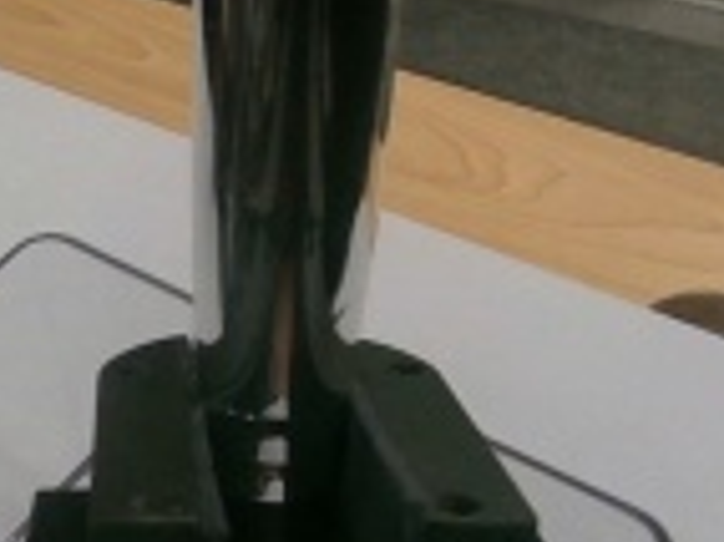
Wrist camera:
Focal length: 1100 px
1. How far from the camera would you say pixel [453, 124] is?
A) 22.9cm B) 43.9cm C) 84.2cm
B)
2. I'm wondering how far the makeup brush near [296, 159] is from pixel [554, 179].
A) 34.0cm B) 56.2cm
A)
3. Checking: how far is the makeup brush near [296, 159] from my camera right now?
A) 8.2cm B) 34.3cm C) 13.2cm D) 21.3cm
A)
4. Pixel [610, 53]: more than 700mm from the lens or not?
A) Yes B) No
A)
